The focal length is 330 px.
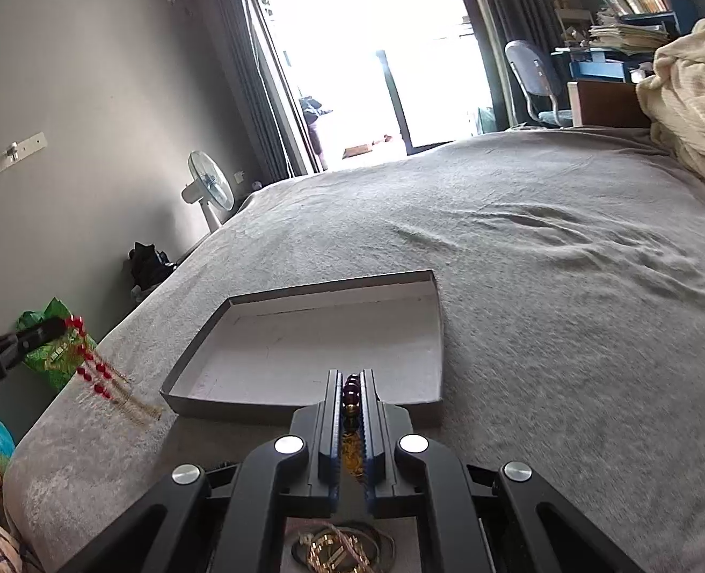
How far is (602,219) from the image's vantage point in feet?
1.406

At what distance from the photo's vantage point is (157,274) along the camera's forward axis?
1.383m

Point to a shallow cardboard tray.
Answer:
(437, 336)

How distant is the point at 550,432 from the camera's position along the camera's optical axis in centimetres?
20.0

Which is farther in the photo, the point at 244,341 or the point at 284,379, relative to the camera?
the point at 244,341

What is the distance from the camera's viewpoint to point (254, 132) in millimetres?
2366

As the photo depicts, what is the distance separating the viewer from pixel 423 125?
97.25 inches

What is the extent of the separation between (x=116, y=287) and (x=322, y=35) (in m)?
2.521

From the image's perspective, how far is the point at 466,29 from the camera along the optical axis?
1.808 metres

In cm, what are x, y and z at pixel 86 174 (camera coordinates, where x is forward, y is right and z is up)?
(118.3, -132.1, 58.3)

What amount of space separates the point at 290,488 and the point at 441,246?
0.455 m

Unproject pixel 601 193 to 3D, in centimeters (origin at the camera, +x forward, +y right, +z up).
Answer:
(50.7, 50.2, 19.5)

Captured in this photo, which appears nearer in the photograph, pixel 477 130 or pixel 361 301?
pixel 361 301

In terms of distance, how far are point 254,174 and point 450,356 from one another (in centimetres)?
261.9

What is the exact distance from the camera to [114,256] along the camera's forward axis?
1359 millimetres

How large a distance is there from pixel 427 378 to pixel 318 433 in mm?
220

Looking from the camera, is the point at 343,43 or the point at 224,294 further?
the point at 343,43

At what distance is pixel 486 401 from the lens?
0.245m

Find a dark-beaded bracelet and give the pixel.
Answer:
[351,395]
